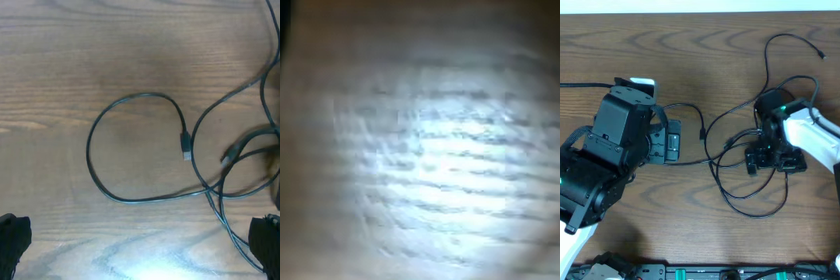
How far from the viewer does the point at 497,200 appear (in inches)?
3.19

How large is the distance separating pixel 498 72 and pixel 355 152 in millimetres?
30

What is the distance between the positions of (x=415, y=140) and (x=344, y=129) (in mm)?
13

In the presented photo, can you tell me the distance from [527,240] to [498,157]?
21 millimetres

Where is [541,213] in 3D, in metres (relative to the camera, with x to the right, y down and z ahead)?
(0.024, 0.014, 0.081)

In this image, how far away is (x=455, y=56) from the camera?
68mm

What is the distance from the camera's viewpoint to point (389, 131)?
0.077m

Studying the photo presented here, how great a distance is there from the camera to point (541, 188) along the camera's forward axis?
0.255ft

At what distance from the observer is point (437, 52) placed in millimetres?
68

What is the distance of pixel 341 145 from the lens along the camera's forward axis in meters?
0.080

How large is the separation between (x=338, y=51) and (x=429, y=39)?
0.015 metres

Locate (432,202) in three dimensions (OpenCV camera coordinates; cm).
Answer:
(0.3, 1.2, 8.4)

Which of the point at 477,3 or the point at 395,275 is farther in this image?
the point at 395,275

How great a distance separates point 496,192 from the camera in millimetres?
80

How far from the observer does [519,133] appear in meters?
0.073

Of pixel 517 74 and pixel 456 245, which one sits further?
pixel 456 245

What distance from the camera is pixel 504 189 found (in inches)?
3.12

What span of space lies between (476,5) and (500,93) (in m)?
0.014

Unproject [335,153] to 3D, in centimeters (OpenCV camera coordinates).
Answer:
(-1.5, 0.3, 8.1)
